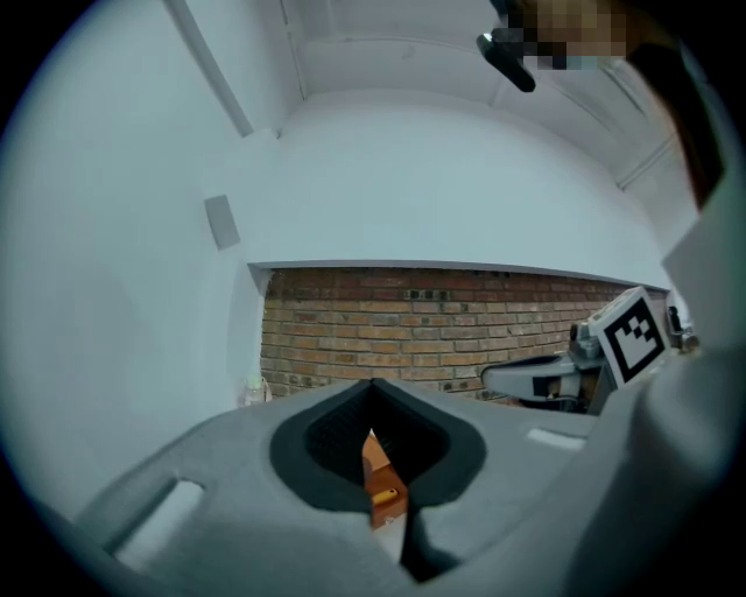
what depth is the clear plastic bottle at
22.7 inches

